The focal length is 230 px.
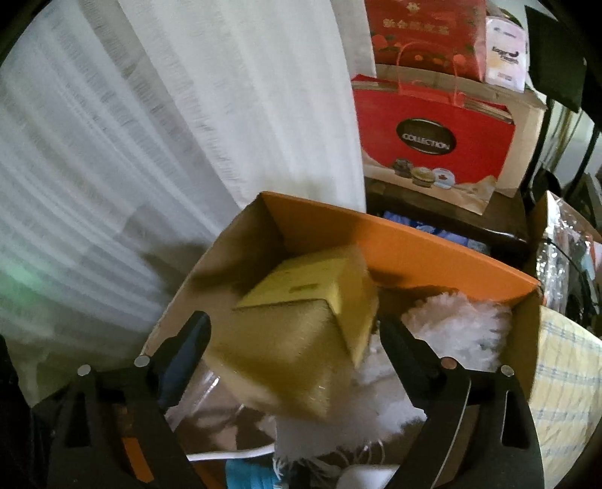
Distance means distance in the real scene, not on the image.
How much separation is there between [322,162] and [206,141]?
19.1cm

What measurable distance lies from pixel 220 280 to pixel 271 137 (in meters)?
0.164

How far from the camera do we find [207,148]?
187mm

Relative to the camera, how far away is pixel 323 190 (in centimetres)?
35.9

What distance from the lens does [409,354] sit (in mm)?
77

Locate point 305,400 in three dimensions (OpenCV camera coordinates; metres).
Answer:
(0.005, 0.072, 0.094)

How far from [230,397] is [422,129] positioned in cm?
48.7

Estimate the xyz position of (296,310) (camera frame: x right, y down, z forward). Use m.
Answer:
(0.001, 0.033, 0.120)

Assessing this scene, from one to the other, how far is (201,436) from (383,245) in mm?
266

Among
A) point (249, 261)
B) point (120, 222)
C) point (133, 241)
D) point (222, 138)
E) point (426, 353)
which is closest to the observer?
point (426, 353)

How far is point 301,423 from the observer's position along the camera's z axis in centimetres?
11.6

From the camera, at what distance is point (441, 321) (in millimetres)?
124

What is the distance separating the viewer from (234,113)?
0.176 m

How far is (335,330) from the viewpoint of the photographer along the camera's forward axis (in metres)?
0.116

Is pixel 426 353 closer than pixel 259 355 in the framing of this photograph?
Yes

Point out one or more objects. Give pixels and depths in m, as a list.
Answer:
- yellow box (301, 331): 0.107 m
- orange cardboard box (414, 240): 0.133 m

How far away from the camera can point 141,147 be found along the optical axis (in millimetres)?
179

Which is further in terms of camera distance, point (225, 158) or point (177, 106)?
point (225, 158)
